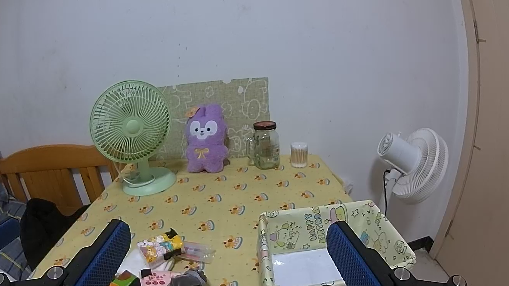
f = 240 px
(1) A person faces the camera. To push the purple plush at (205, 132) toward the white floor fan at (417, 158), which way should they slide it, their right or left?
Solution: left
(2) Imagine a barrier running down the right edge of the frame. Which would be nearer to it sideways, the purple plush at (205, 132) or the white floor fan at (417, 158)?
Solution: the white floor fan
